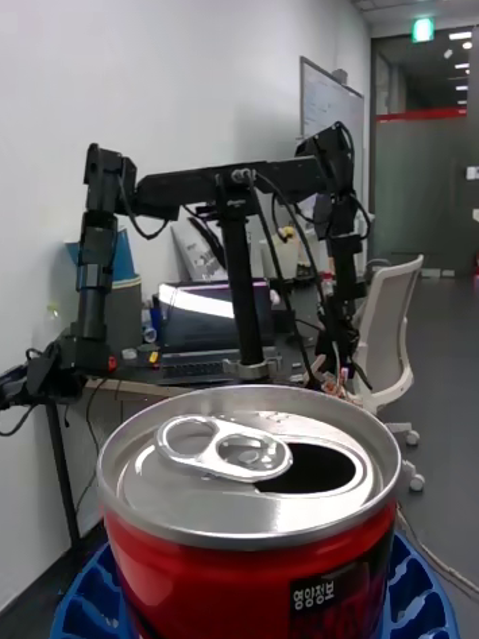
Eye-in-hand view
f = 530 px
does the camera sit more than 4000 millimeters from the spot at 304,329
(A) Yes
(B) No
B
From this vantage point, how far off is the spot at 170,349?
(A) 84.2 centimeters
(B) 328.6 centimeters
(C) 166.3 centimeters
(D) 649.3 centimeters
C
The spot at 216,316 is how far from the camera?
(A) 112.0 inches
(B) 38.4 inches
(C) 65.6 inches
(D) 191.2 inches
C
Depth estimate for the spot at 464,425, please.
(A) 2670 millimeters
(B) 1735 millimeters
A
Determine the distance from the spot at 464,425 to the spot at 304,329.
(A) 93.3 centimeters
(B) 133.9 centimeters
B
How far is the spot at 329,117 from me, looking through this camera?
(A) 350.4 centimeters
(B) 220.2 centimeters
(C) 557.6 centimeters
A
